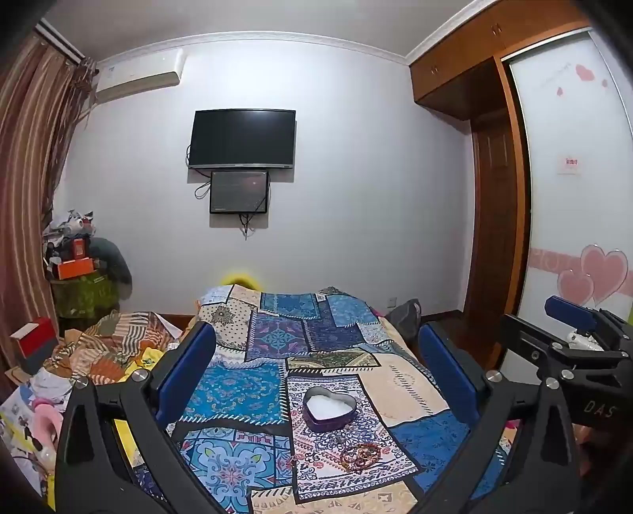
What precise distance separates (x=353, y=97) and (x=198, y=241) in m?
1.62

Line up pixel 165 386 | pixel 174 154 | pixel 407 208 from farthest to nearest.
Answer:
1. pixel 407 208
2. pixel 174 154
3. pixel 165 386

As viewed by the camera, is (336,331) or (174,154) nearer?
(336,331)

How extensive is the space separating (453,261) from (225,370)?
7.127 feet

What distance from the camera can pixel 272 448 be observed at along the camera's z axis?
0.29 meters

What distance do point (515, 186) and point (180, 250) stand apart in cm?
262.5

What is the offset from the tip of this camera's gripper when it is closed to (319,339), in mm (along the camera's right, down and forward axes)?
(9, 266, 698)

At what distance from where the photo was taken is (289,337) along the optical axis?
79.6 cm

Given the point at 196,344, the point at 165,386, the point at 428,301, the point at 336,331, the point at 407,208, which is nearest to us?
the point at 165,386

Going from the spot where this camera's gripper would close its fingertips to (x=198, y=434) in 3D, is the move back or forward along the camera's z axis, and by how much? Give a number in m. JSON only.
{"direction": "forward", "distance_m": 0.160}

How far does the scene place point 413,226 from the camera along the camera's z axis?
75.29 inches

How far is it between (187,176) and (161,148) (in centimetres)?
34.2

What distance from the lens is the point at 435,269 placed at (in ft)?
6.68

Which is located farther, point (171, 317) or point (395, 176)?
point (395, 176)

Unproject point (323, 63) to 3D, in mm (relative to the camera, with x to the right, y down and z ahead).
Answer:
(49, -1563, 1544)

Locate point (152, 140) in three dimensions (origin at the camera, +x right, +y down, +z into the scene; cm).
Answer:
(-123.0, -85.3, 136.5)

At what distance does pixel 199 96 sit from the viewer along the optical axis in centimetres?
139.1

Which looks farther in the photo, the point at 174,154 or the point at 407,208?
the point at 407,208

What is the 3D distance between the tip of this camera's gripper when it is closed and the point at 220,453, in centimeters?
33.4

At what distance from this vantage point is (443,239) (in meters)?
2.01

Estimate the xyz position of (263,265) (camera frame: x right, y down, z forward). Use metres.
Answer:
(-0.379, 0.079, 1.693)

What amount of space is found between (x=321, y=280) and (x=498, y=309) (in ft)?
5.05

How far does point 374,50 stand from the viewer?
1555 millimetres

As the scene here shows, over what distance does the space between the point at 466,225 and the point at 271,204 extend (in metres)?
1.81

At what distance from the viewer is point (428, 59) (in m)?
1.39

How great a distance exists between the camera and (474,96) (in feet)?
4.43

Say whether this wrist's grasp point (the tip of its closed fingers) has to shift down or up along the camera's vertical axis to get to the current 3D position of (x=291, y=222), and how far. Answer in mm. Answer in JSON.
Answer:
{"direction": "up", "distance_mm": 264}
